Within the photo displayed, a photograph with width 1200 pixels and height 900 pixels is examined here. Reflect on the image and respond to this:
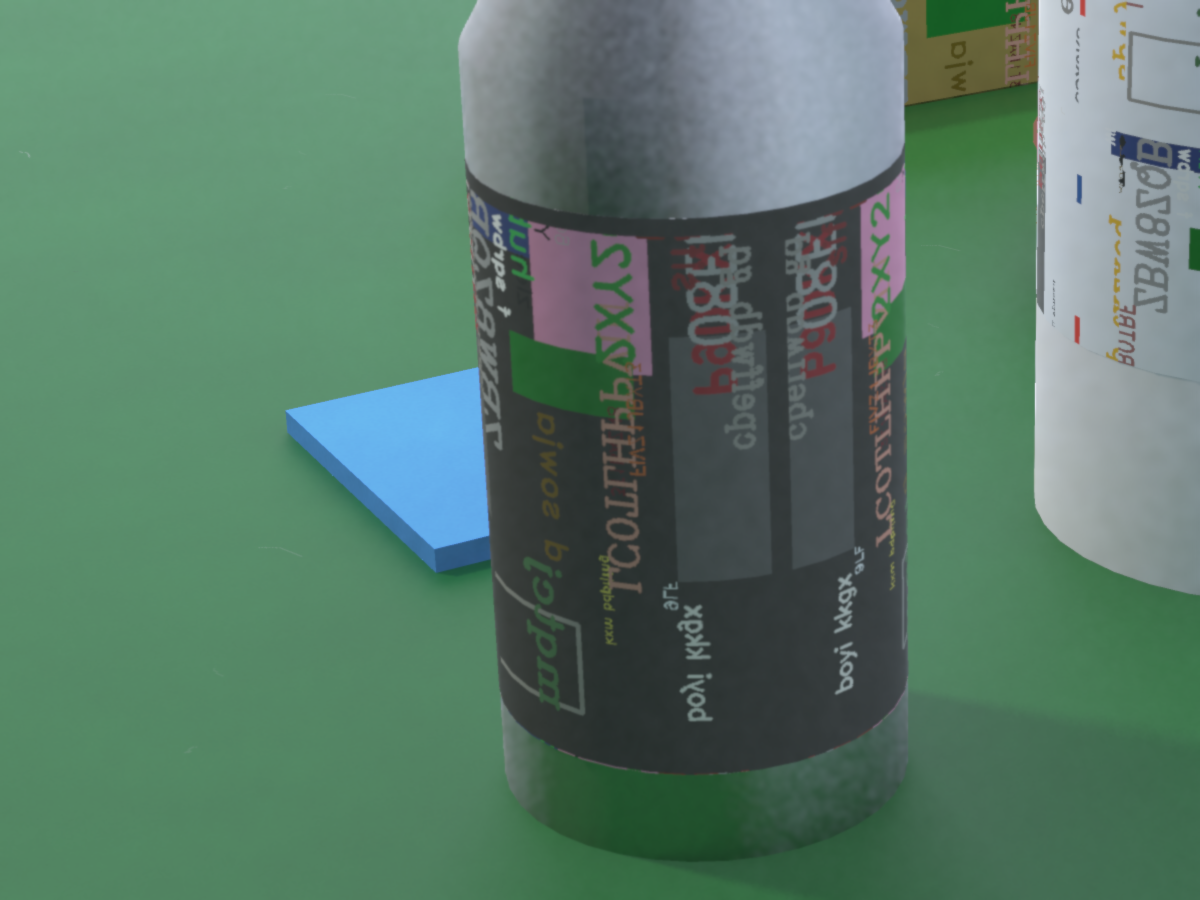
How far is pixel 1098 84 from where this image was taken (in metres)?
0.524

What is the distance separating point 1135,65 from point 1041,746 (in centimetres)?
11.3

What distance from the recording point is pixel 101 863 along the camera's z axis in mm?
479

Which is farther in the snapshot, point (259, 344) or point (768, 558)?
point (259, 344)

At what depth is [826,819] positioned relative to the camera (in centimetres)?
47.4

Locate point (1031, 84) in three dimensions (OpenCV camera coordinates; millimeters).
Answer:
(112, -95, 818)

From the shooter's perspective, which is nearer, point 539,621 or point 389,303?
point 539,621

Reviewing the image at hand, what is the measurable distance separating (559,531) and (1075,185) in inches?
5.16

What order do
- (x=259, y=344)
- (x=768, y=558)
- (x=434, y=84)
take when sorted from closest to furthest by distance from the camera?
1. (x=768, y=558)
2. (x=259, y=344)
3. (x=434, y=84)

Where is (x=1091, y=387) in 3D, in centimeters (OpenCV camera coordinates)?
(8.5, -1.1, 54.6)

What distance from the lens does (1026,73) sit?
0.815m

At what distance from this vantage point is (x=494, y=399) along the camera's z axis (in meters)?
0.461

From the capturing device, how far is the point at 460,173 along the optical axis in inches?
30.40

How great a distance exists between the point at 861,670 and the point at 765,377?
0.054 m

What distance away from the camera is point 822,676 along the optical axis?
0.464 metres

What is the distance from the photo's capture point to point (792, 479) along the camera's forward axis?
44.9 centimetres

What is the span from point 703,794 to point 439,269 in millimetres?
266

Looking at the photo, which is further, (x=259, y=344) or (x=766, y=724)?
(x=259, y=344)

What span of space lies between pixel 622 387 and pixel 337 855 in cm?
9.0

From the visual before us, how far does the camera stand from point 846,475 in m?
0.454

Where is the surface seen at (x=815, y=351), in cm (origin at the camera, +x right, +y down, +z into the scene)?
(3.0, -1.4, 44.3)

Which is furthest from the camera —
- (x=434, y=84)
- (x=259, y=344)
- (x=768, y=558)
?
(x=434, y=84)

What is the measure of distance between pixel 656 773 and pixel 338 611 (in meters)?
0.105
